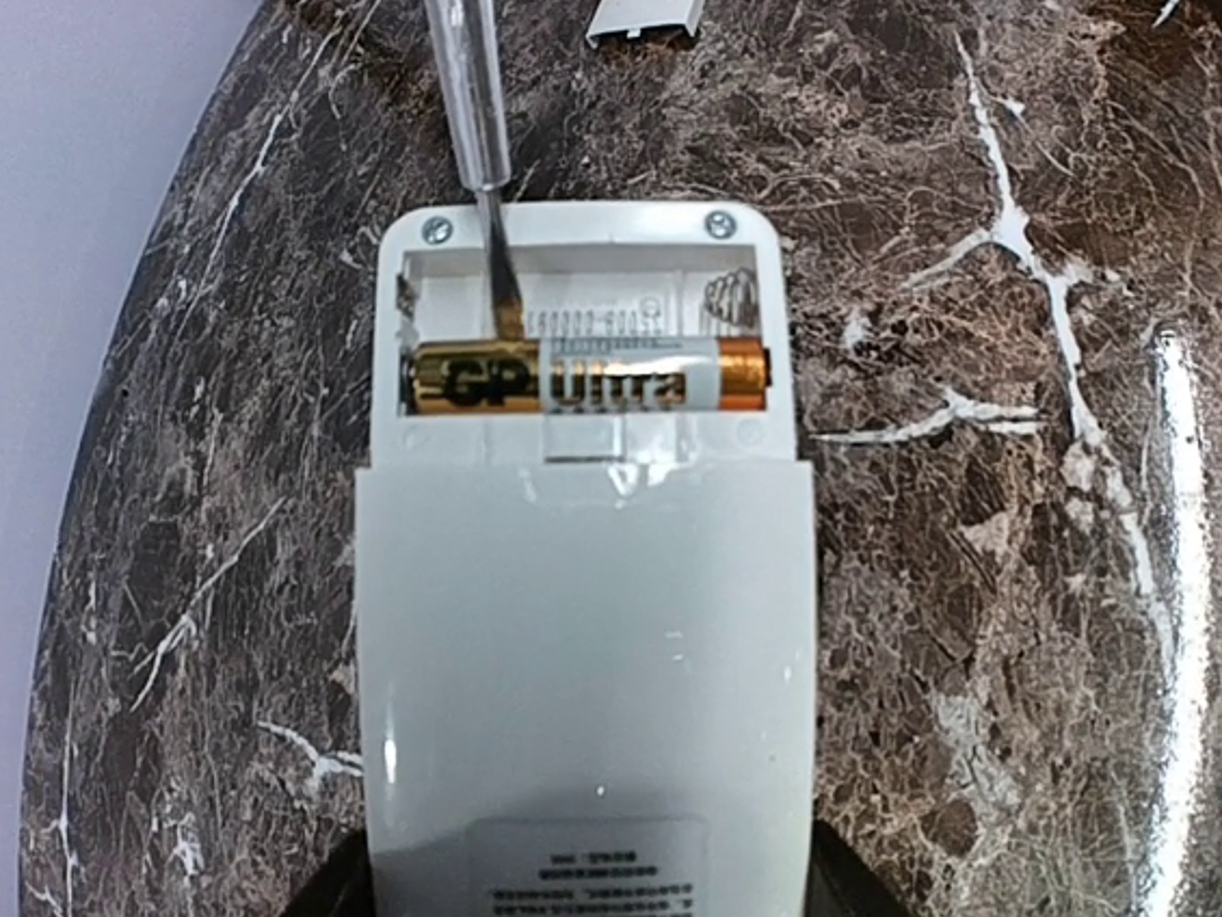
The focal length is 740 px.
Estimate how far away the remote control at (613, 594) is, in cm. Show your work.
Physical span ≈ 5.3 cm
Edges: (355, 594), (814, 594)
Apparent span = 814 - 355 = 459 px
Depth = focal length · physical span / apparent span = 740 · 5.3 / 459 = 8.5 cm
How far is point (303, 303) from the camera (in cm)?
37.5
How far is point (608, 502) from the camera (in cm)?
8.3
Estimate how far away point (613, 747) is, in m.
0.080
